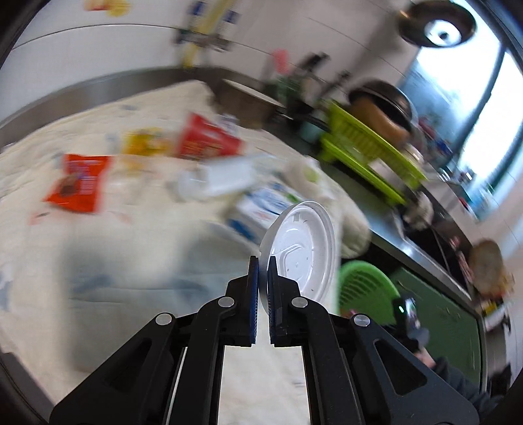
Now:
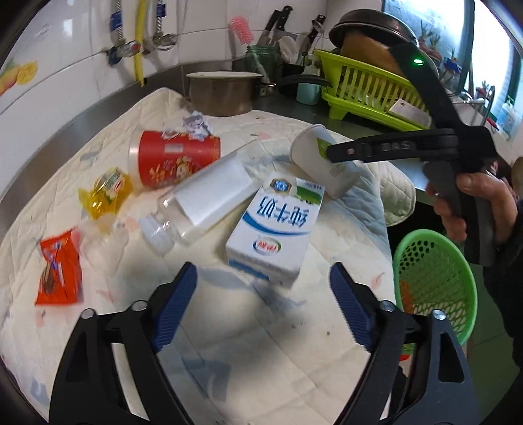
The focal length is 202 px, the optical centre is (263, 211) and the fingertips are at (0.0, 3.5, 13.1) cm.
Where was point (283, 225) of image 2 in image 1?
[277, 209]
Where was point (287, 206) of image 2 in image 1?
[282, 201]
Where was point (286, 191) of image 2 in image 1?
[282, 191]
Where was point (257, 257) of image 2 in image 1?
[257, 220]
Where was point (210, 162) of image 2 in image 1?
[231, 155]
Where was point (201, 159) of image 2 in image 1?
[226, 150]
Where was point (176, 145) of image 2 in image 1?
[214, 133]
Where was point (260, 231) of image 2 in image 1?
[260, 208]
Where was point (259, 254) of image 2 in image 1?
[258, 219]
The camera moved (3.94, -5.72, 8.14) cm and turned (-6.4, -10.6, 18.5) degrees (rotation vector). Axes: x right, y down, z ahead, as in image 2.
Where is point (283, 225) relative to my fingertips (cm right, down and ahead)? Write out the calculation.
Same point in image 1: (277, 209)
Lens distortion: small
Without the rotation = (277, 209) rotated by (6.4, 10.6, -18.5) degrees = (310, 176)
Shift in y = 176 - 225 = -49 px
Pixels from centre = 176 - 211 = -35 px
Depth = (focal length · move down - pixels from centre · move ahead) / shift = (202 · (-5.72) - (-35) · 8.14) / (-49) = (-1155.44 - (-284.9)) / (-49) = -870.54 / (-49) = 17.8 cm
Right of the camera = (x - centre x) · depth / focal length = (283 - 263) · 17.8 / 202 = 1.8 cm
Down from the camera = (y - centre y) · depth / focal length = (225 - 211) · 17.8 / 202 = 1.2 cm
Offset = (right, down, depth) - fingertips = (1.8, 1.2, 17.8) - (0.0, 3.5, 13.1) = (1.8, -2.3, 4.7) cm
Would the fingertips close on that exact spot? no
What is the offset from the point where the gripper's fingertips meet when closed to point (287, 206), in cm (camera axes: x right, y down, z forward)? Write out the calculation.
Same point in image 1: (282, 201)
Lens distortion: small
Without the rotation = (282, 201) rotated by (6.4, 10.6, -18.5) degrees = (313, 166)
Shift in y = 166 - 206 = -40 px
Pixels from centre = 166 - 211 = -45 px
Depth = (focal length · move down - pixels from centre · move ahead) / shift = (202 · (-5.72) - (-45) · 8.14) / (-40) = (-1155.44 - (-366.3)) / (-40) = -789.14 / (-40) = 19.7 cm
Right of the camera = (x - centre x) · depth / focal length = (287 - 263) · 19.7 / 202 = 2.3 cm
Down from the camera = (y - centre y) · depth / focal length = (206 - 211) · 19.7 / 202 = -0.5 cm
Offset = (right, down, depth) - fingertips = (2.3, -0.5, 19.7) - (0.0, 3.5, 13.1) = (2.3, -4.0, 6.6) cm
Would the fingertips close on that exact spot? no
